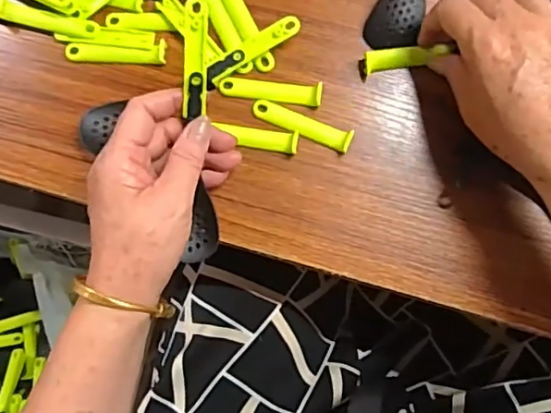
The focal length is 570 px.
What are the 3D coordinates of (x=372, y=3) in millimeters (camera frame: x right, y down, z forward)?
(73, -155, 438)

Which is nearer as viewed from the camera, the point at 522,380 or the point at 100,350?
the point at 100,350

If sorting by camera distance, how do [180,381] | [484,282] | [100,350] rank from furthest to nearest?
[180,381]
[484,282]
[100,350]

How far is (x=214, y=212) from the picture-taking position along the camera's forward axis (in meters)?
0.414

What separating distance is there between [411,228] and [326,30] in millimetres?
163

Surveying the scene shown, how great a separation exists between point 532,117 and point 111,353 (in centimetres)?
28.8

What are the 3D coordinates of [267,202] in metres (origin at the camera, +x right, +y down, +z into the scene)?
(-0.006, -0.003, 0.421)

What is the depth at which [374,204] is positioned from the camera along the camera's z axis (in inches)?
16.46

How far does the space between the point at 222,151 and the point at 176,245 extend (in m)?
0.078

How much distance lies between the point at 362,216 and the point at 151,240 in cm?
15.6

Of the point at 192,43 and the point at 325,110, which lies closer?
the point at 192,43

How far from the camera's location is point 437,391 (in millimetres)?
536

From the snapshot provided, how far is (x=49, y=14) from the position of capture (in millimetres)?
436

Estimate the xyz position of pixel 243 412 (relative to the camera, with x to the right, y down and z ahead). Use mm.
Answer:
(-26, 167, 464)

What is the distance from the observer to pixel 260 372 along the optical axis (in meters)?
0.474

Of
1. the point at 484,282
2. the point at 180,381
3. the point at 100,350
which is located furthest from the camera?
the point at 180,381

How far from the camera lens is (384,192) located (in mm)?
420

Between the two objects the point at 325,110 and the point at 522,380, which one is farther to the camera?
the point at 522,380

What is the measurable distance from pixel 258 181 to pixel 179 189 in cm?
8.2

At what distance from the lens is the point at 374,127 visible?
1.381ft

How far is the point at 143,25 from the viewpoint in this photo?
43.6 centimetres

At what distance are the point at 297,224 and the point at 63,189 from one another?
0.580 ft

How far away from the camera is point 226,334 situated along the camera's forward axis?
0.479 meters
